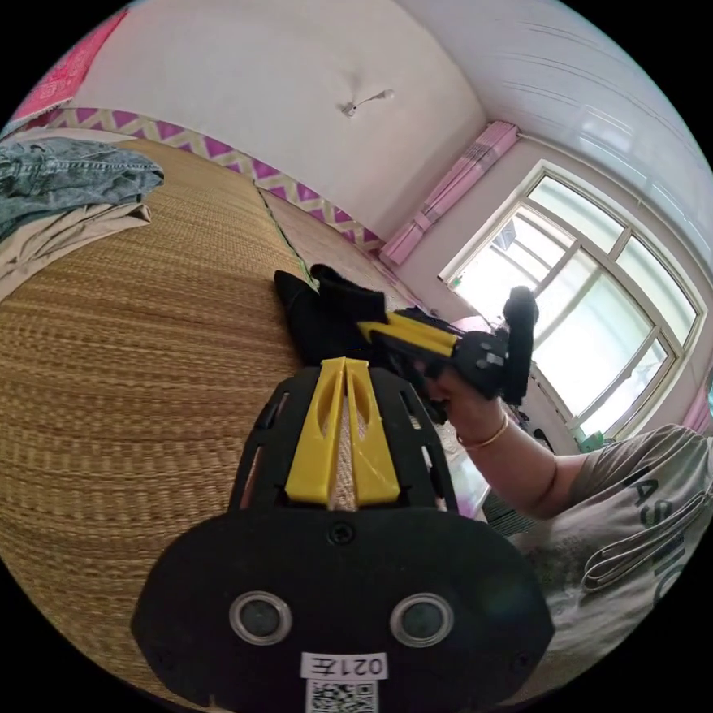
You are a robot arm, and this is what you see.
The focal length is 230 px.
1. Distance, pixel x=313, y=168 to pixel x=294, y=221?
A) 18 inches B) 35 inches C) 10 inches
B
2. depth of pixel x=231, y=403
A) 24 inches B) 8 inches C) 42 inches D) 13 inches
B
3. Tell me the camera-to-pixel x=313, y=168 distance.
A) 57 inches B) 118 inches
A
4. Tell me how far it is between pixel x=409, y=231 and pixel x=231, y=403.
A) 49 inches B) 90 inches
B
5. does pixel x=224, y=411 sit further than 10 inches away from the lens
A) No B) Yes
A
